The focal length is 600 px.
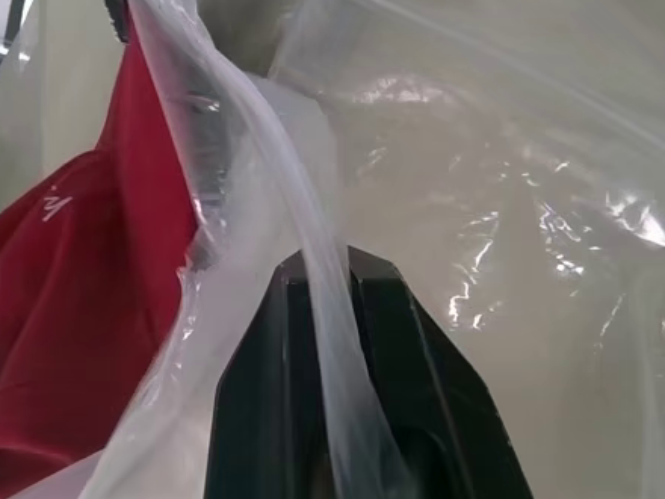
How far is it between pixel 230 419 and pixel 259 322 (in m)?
0.01

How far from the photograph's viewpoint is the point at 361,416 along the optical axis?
0.06 m

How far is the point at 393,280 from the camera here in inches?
2.98

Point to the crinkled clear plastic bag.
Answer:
[507, 189]

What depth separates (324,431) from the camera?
0.204 ft

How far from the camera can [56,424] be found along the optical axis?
0.16 m

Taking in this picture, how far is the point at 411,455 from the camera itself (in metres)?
0.06

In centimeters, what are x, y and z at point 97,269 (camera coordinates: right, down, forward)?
(-7.8, 0.7, 19.2)

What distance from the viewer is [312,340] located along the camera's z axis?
6.7 centimetres

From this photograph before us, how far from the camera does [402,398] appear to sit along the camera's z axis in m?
0.06

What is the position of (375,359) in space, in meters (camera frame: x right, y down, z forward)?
(0.005, 0.012, 0.066)

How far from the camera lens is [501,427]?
6.3 centimetres
